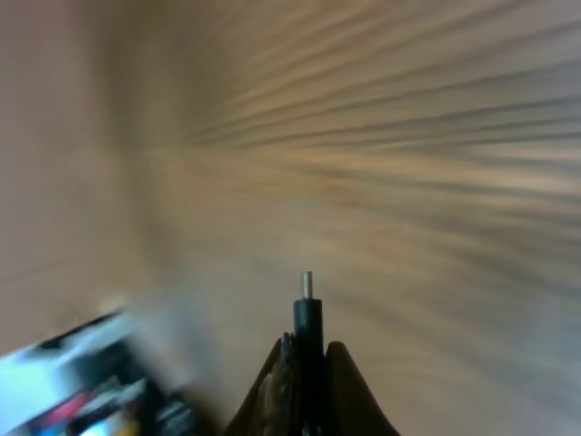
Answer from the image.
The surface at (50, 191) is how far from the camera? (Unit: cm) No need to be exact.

84 centimeters.

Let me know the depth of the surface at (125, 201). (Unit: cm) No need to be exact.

52 centimeters.

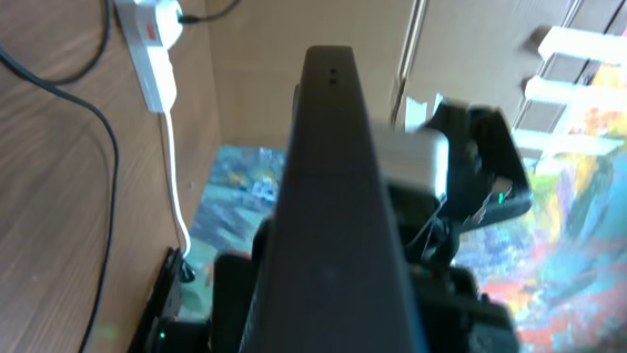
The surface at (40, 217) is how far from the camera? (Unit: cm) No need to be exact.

29 centimeters.

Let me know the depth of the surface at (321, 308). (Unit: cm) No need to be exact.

5 centimeters.

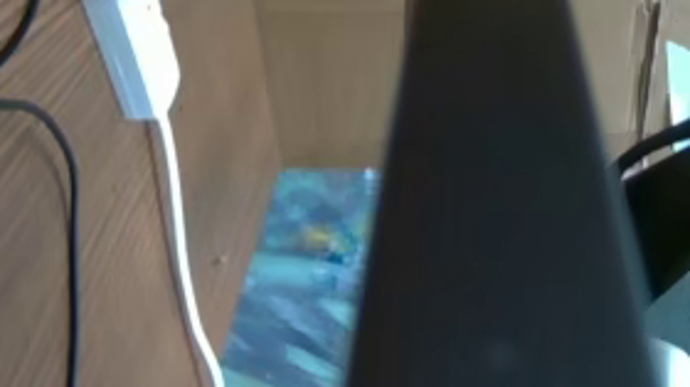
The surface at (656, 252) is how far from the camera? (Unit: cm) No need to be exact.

21 centimeters.

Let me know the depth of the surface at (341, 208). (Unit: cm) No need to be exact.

107 centimeters.

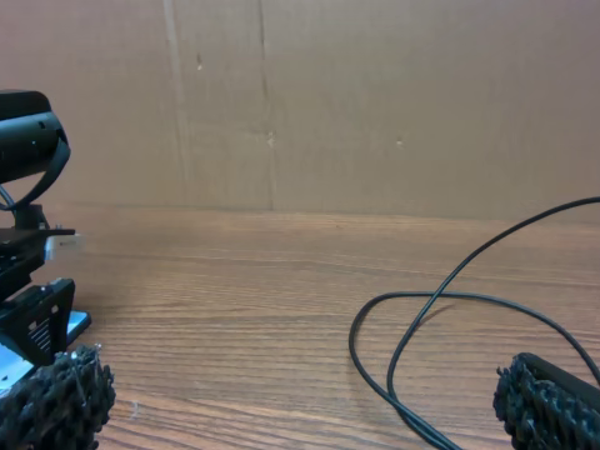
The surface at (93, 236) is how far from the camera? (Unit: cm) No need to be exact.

60 centimeters.

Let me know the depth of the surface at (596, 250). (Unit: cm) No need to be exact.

50 centimeters.

